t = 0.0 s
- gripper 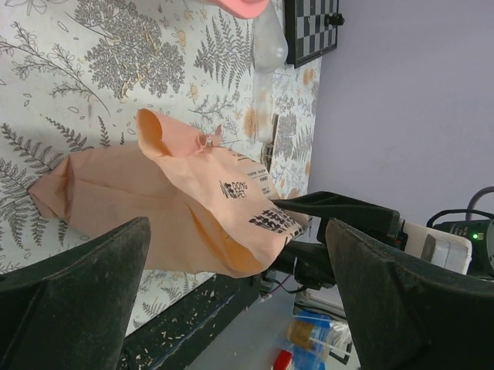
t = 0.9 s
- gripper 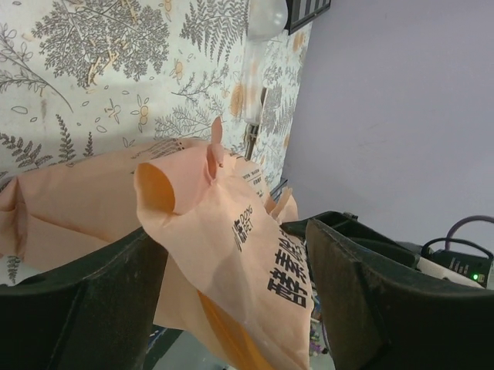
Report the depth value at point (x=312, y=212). Approx. 88.8 cm
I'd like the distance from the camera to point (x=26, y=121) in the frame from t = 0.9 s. Approx. 17.2 cm
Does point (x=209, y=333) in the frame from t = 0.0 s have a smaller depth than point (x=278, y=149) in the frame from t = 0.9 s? Yes
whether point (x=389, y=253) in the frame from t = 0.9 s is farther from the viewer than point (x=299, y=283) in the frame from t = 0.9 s Yes
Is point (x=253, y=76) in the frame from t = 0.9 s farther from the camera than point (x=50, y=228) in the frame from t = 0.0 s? Yes
